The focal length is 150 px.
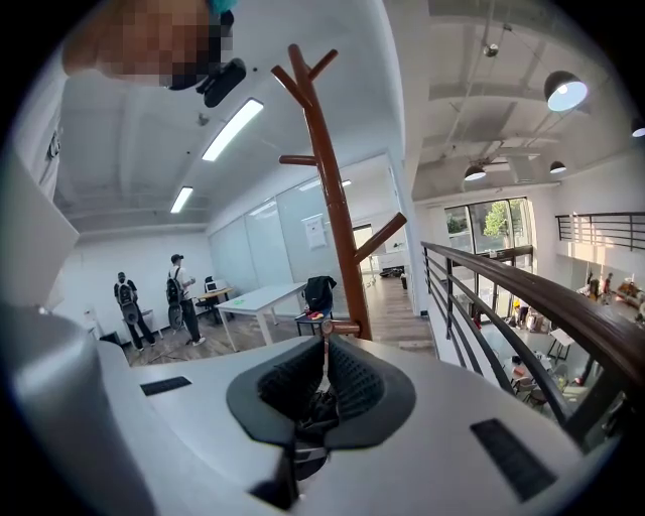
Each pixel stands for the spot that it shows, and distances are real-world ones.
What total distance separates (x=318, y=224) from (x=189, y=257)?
443.3cm

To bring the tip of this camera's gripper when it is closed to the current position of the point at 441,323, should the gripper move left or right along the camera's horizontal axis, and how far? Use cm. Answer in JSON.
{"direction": "right", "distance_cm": 141.0}

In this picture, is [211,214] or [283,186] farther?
[211,214]

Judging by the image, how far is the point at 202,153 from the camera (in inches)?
75.93

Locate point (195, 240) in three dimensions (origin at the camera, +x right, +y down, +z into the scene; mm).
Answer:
(-4257, -641, 4098)

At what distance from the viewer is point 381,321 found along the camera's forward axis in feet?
7.16

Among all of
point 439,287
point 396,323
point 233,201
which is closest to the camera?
point 439,287

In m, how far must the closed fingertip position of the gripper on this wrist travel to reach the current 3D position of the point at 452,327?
1.79

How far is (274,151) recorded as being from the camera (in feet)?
8.15

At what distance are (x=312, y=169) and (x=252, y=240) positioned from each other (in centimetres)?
207.9

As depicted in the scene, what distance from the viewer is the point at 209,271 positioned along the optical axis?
434.6cm

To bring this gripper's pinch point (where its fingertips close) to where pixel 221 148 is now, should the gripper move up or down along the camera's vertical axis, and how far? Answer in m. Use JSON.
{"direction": "up", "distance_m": 1.654}

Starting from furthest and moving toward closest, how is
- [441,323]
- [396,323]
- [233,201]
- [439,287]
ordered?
[233,201] → [396,323] → [439,287] → [441,323]

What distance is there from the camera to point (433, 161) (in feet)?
11.81

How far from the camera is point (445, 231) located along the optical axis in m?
3.97

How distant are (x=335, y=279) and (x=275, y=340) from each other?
1.39m

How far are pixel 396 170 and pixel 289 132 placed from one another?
71.90 inches

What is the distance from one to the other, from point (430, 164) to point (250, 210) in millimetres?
5267

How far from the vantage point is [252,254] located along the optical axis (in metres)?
3.44

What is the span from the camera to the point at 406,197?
1.87 meters

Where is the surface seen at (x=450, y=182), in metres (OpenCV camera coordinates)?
(3.782, -2.317, 3.534)

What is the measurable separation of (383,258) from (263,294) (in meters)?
3.65

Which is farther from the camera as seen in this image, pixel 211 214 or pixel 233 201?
pixel 211 214

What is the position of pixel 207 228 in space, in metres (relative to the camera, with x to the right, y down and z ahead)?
(-3.940, -1.058, 4.313)

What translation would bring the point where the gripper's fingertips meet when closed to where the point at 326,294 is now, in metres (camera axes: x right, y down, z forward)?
(0.020, 0.421, 1.931)

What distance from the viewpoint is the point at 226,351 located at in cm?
208.2

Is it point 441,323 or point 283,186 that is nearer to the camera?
point 441,323
